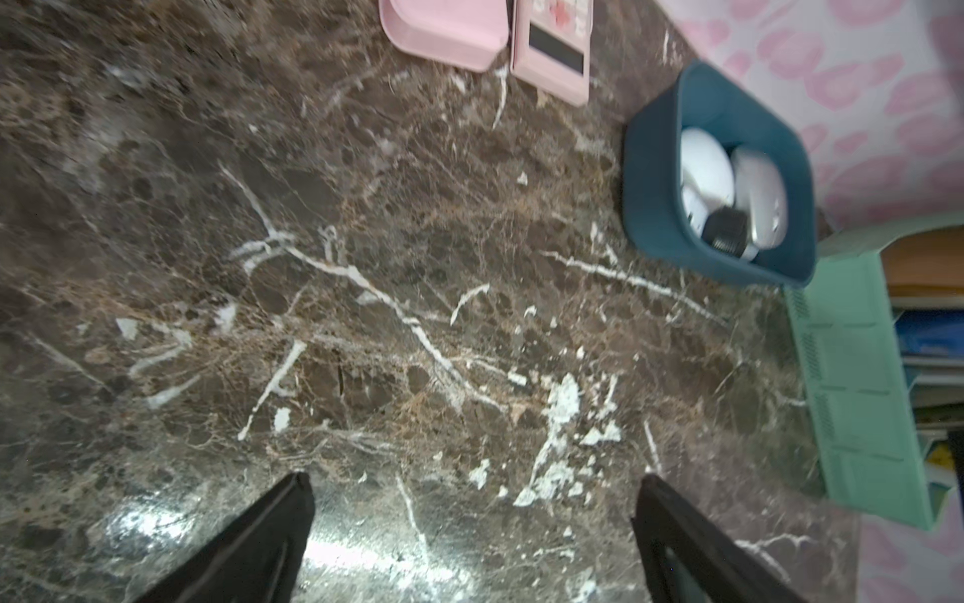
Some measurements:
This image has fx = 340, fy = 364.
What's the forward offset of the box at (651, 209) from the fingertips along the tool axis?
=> approximately 9 in
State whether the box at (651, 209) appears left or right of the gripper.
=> right
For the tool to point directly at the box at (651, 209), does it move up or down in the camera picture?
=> up
